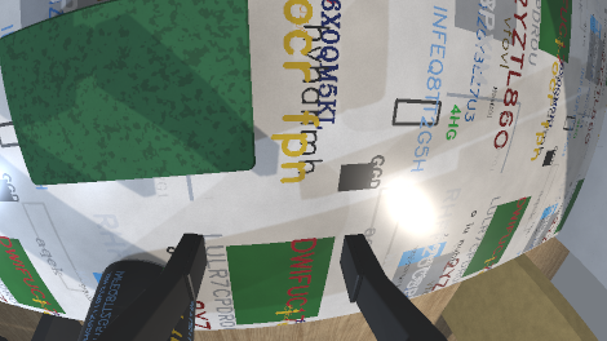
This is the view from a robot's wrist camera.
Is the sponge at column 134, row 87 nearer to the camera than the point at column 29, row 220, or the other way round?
sponge at column 134, row 87
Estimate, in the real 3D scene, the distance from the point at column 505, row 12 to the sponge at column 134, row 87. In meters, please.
0.202
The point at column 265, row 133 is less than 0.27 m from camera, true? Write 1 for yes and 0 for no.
1
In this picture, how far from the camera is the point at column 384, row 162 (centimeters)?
14.7
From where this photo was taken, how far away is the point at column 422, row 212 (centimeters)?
17.5
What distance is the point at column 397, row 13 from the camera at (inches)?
4.4
